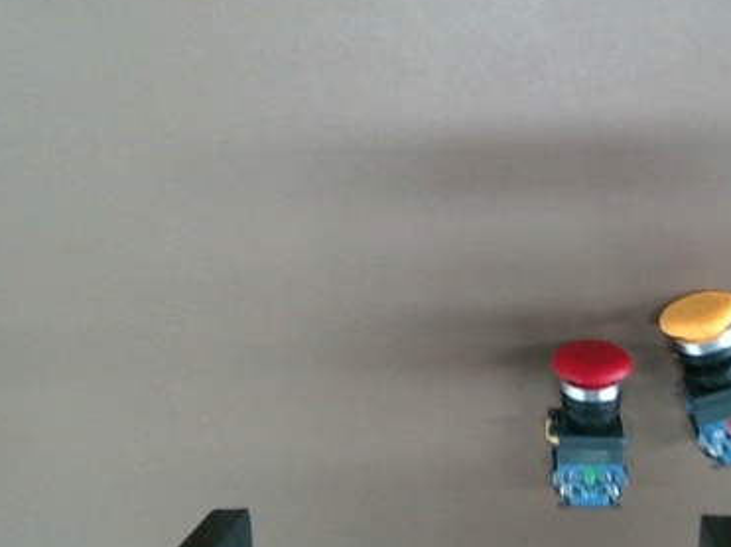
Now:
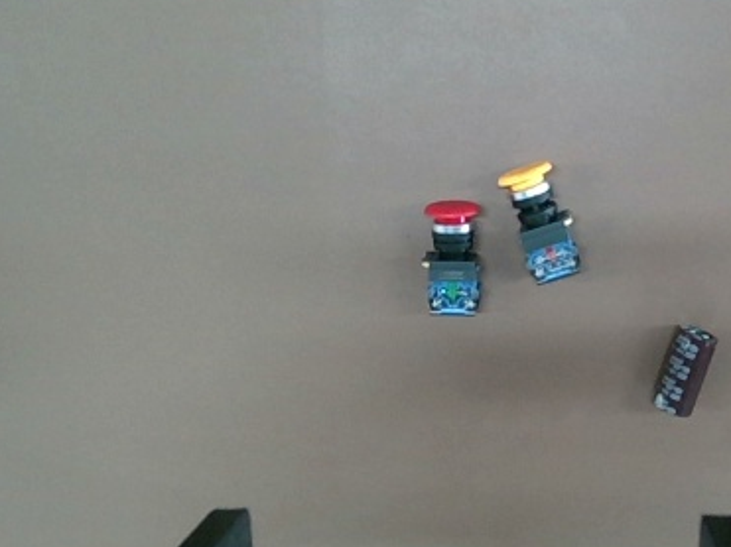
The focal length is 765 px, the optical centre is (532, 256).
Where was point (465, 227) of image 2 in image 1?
[611, 391]
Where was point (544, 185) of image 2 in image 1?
[730, 335]
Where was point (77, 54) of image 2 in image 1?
[39, 132]
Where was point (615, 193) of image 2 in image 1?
out of view
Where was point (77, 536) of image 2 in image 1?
out of view
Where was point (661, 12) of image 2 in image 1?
out of view
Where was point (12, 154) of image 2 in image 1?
out of view
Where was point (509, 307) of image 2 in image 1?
[658, 481]
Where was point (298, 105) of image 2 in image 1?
[364, 207]
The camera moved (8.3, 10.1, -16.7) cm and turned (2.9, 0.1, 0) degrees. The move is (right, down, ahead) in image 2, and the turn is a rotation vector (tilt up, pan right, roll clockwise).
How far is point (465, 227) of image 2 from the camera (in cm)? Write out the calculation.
Match in image 1: (611, 391)
Lens distortion: small
Without the rotation = (611, 391) rotated by (-2.9, -0.1, 0) degrees = (610, 431)
Shift in y = 431 - 227 = 204 px
Pixels from centre = 431 - 256 = 175 px
Depth = (focal length * move down - pixels from centre * move ahead) / shift = (765 * 10.1 - 175 * (-16.7)) / 204 = (7726.5 - (-2922.5)) / 204 = 10649 / 204 = 52.2 cm
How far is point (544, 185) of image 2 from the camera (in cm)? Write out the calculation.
Match in image 1: (730, 335)
Lens distortion: small
Without the rotation = (730, 335) rotated by (-2.9, -0.1, 0) degrees = (730, 374)
Shift in y = 374 - 185 = 189 px
Pixels from centre = 374 - 256 = 118 px
Depth = (focal length * move down - pixels from centre * move ahead) / shift = (765 * 10.1 - 118 * (-16.7)) / 189 = (7726.5 - (-1970.6)) / 189 = 9697.1 / 189 = 51.3 cm
